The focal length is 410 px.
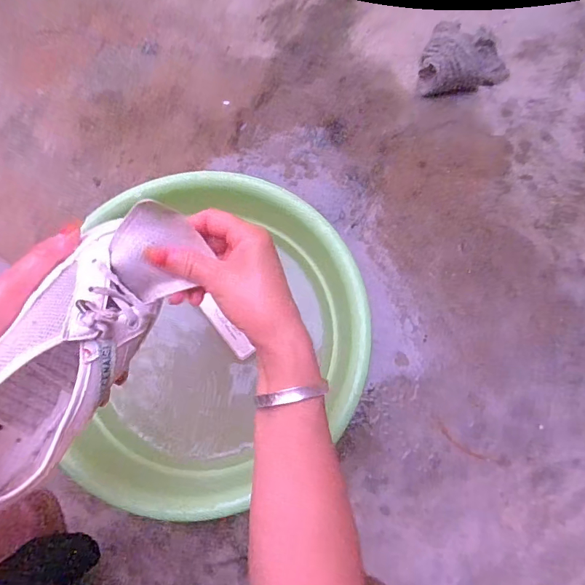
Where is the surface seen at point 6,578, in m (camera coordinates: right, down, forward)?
(-0.279, 0.279, 0.403)

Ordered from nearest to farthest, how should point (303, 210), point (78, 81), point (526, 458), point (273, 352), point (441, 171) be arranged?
point (273, 352) → point (303, 210) → point (526, 458) → point (441, 171) → point (78, 81)

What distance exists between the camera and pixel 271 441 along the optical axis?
0.899 feet

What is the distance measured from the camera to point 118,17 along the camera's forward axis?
758mm

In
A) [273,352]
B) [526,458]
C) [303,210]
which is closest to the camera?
[273,352]

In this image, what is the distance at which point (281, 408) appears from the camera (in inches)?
10.69

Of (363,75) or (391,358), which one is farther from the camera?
(363,75)

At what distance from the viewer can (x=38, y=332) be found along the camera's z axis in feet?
0.820

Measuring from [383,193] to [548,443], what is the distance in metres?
0.410

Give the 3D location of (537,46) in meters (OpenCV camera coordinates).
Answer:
(0.413, -0.414, 0.695)

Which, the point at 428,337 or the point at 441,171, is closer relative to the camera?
the point at 428,337

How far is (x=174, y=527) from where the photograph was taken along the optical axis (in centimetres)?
53.0

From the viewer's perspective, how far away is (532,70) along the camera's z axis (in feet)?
2.239

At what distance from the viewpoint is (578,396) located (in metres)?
0.549

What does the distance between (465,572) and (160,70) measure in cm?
87.9

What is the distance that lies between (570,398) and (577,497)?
0.123 m

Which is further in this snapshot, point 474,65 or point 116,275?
point 474,65

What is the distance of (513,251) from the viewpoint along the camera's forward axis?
0.598 meters

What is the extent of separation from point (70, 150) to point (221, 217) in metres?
0.533

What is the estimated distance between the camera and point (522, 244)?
601 millimetres

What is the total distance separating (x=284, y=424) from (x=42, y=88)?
2.542 feet

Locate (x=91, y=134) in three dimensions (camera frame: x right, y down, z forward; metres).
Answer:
(-0.335, -0.263, 0.688)

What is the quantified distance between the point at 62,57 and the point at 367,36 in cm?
54.4
